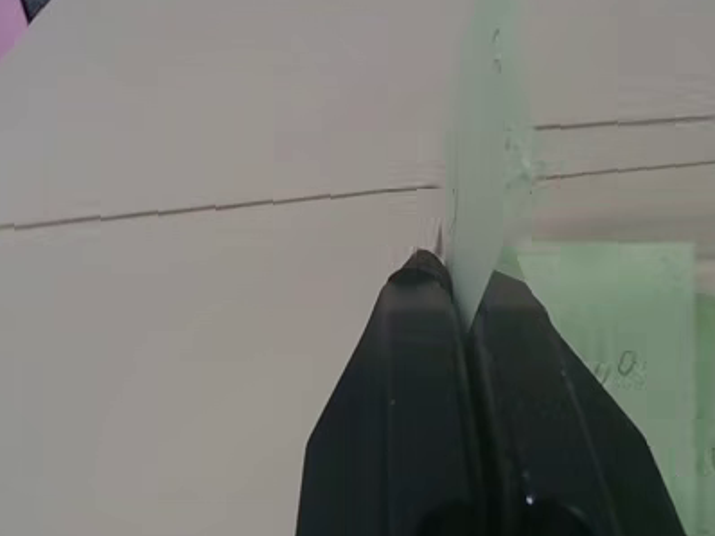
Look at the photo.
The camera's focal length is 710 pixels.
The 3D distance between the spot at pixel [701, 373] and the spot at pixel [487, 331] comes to 121 mm.
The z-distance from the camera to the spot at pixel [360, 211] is 268 mm.
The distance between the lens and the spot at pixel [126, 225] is 310 mm.
